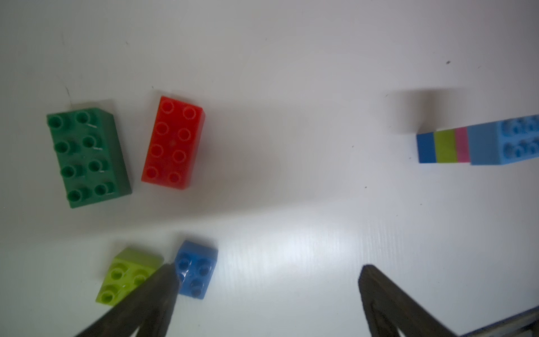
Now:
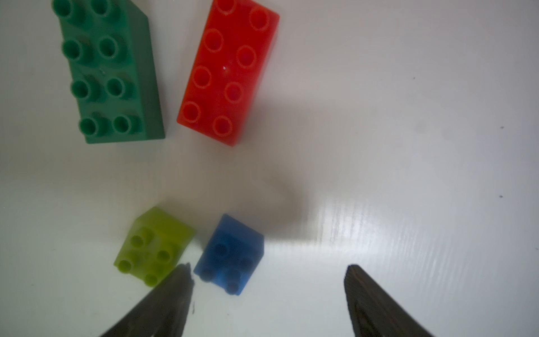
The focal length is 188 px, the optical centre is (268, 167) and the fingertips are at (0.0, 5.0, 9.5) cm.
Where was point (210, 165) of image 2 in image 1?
[169, 206]
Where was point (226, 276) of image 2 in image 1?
[190, 285]
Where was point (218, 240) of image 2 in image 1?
[181, 259]
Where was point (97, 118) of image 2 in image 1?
[81, 189]
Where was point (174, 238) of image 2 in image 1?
[146, 267]
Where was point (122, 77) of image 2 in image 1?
[99, 159]
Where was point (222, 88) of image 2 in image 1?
[171, 154]
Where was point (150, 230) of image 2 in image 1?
[126, 264]
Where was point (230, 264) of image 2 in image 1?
[192, 275]
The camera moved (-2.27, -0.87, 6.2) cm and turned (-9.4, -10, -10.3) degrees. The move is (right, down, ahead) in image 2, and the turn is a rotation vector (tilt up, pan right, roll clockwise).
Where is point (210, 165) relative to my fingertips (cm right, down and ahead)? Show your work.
In image 1: (169, 206)
Lens distortion: small
Corrected for the turn = (169, 206) rotated by (9.4, 10, 10.3) degrees = (206, 159)
Parallax in y = 159 - 165 = -6 px, too small to triangulate
Depth: about 12.0 cm
Right of the camera = (x - centre x) * depth / focal length = (210 - 268) * 12.0 / 188 = -3.7 cm
Down from the camera = (y - centre y) * depth / focal length = (165 - 167) * 12.0 / 188 = -0.1 cm
From the fingertips = (right, down, depth) - fingertips = (-3.7, -0.1, 12.0) - (0.0, 5.0, 9.5) = (-3.7, -5.1, 2.5) cm
If I closed now, would that point be between the fingertips? no
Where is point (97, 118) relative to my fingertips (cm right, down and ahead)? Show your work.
In image 1: (81, 189)
Lens distortion: small
Corrected for the turn = (81, 189) rotated by (9.4, 10, 10.3) degrees = (138, 131)
Parallax in x = 138 - 97 = 41 px
Pixels from centre = 138 - 268 = -130 px
Depth = (focal length * move right - pixels from centre * move ahead) / parallax = (188 * (-2.27) - (-130) * 6.2) / 41 = (-426.76 - (-806)) / 41 = 379.24 / 41 = 9.2 cm
Right of the camera: about -8.4 cm
Down from the camera: about -2.2 cm
From the fingertips = (right, down, depth) - fingertips = (-8.4, -2.2, 9.2) - (0.0, 5.0, 9.5) = (-8.4, -7.2, -0.3) cm
If I closed now, would that point be between the fingertips? no
